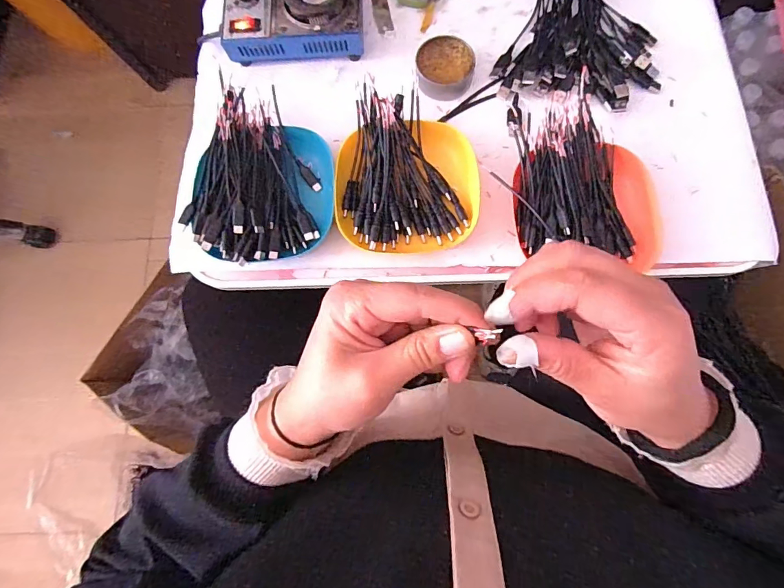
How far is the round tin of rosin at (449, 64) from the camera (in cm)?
46.7
